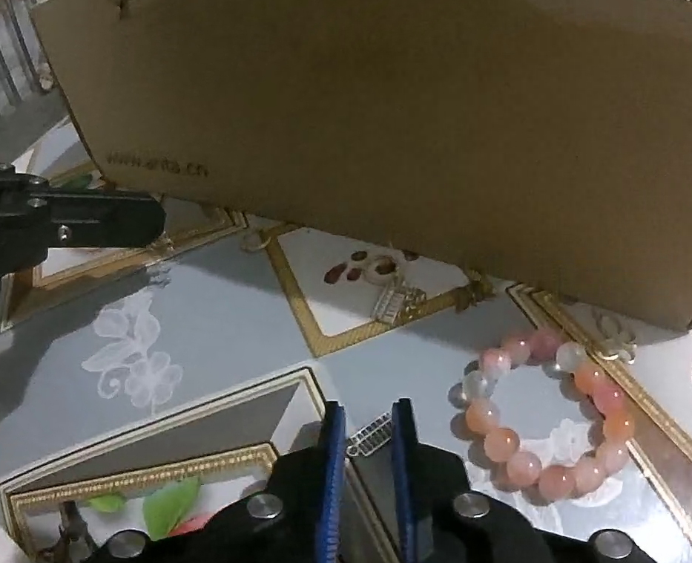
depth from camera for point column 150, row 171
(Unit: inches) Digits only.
7.9

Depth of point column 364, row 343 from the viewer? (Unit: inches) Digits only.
5.8

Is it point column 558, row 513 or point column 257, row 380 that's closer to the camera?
point column 558, row 513

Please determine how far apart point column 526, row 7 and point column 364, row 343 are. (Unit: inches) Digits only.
4.3

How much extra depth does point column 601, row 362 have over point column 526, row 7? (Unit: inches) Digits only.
1.8

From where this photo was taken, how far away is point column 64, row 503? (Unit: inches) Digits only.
4.6

